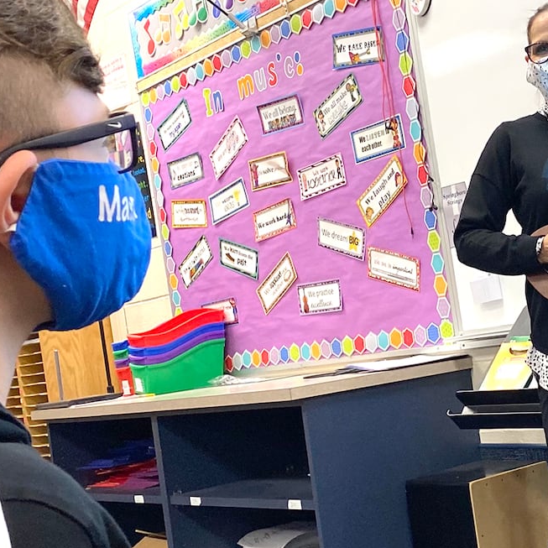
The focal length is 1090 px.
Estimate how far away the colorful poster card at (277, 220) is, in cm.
397.7
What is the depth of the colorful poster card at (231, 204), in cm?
418.4
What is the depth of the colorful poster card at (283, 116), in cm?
385.7
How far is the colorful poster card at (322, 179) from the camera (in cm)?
373.8
